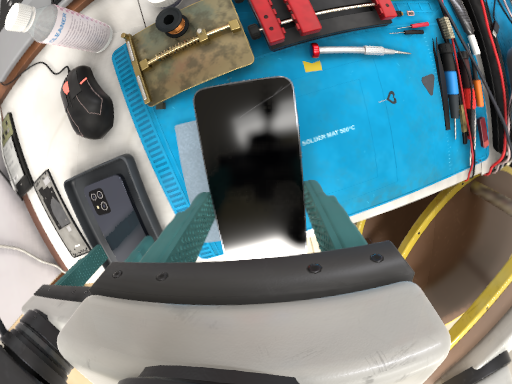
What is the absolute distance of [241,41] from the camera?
18.3 cm

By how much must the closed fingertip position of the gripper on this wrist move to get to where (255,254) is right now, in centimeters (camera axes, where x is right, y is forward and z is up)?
(-0.2, 1.5, -5.0)

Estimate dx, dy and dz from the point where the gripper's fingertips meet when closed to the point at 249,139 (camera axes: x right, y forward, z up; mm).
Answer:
(-6, -19, 45)

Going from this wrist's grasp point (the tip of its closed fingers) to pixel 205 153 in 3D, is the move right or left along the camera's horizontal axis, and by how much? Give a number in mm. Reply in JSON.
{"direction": "left", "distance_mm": 40}

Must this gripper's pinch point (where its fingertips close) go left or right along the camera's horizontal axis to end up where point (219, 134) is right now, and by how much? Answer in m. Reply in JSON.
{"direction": "left", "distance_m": 0.029}

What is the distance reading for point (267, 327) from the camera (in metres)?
0.047

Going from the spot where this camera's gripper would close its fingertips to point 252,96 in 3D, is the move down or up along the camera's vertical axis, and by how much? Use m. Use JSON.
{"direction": "up", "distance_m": 0.075}

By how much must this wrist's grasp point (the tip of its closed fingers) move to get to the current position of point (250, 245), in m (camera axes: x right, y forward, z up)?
(-0.006, 0.012, -0.041)

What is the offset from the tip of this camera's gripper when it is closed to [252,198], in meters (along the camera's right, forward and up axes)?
(-0.004, -0.003, 0.001)

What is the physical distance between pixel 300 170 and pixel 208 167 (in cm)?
7.1

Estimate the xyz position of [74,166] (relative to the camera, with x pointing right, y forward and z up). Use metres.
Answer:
(-0.255, 0.249, 0.036)

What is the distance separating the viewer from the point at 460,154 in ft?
0.704

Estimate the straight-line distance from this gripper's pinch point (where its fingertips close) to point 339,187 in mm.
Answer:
106

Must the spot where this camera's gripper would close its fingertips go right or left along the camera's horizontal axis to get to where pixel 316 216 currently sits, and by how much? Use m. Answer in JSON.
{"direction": "right", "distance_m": 0.033}

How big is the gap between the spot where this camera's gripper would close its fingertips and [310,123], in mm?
98

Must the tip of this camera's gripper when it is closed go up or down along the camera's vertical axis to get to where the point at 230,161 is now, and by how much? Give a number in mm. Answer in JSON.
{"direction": "up", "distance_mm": 30}

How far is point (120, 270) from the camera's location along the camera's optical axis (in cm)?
7.4

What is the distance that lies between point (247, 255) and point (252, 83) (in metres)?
0.144

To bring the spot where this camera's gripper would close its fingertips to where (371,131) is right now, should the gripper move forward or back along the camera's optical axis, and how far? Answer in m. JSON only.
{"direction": "forward", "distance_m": 0.031}

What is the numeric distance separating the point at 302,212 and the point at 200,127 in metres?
0.105
